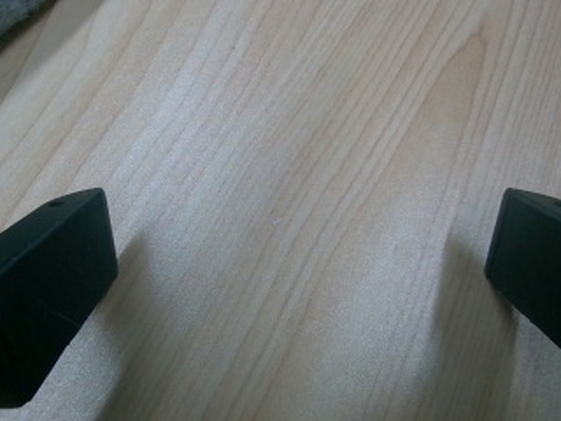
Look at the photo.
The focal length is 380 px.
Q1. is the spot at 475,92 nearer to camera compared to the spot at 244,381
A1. No

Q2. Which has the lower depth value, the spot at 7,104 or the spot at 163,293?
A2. The spot at 163,293

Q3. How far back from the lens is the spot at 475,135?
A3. Approximately 11.2 cm

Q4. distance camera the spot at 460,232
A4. Approximately 10.1 cm

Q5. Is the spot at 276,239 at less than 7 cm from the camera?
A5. No

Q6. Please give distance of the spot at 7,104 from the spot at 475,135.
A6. Approximately 14.0 cm

